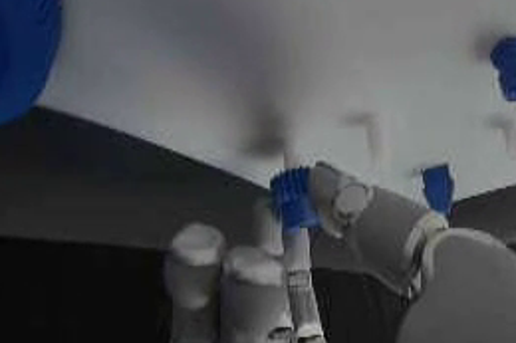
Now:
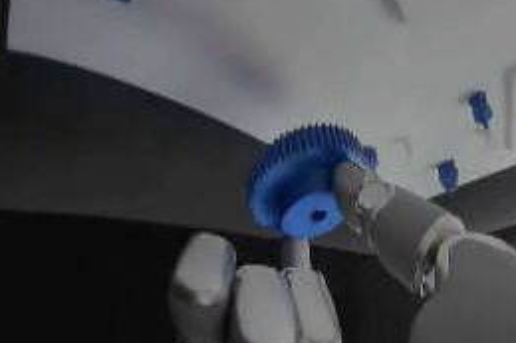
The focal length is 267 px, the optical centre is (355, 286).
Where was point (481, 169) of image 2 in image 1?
[487, 182]
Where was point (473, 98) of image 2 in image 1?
[502, 50]
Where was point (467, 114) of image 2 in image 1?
[490, 80]
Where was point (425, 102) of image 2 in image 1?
[411, 44]
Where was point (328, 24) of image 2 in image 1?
out of view
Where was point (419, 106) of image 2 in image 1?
[398, 51]
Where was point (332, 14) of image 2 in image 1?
out of view
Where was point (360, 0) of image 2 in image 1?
out of view
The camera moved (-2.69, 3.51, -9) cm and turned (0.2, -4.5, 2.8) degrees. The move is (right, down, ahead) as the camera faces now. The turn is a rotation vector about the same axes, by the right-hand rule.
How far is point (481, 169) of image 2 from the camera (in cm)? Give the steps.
Match in image 1: (487, 182)
Lens distortion: too large to triangulate
Depth by eye ≈ 28.1 cm
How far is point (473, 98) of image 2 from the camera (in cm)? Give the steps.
Match in image 1: (502, 50)
Lens distortion: too large to triangulate
Depth by eye ≈ 15.9 cm
